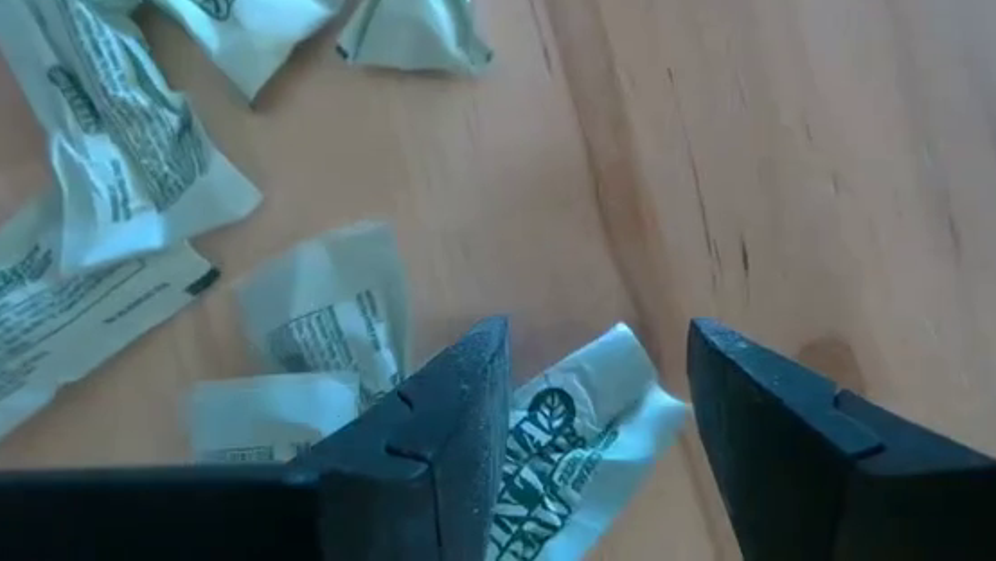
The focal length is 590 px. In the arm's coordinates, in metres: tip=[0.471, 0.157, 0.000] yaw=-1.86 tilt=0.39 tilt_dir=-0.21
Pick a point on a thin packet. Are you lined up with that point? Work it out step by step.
Thin packet: at (151, 184)
Where the gripper would land: (605, 338)
Error right in the image ~ -0.080 m
Error up in the image ~ 0.028 m
Image right, in the arm's axes = (cos(yaw), sin(yaw)) = (cos(-1.86), sin(-1.86)) = (-0.285, -0.958)
Image up, in the arm's axes = (-sin(yaw), cos(yaw)) = (0.958, -0.285)
Move = error right * image right + error up * image up = -0.080 * (-0.285, -0.958) + 0.028 * (0.958, -0.285) = (0.050, 0.069) m
Target = tip + move = (0.471, 0.157) + (0.050, 0.069) = (0.521, 0.226) m
Length of the move = sqrt(0.050**2 + 0.069**2) = 0.085 m
Lined up (within 0.02 m)? 0.085 >= 0.02, so no
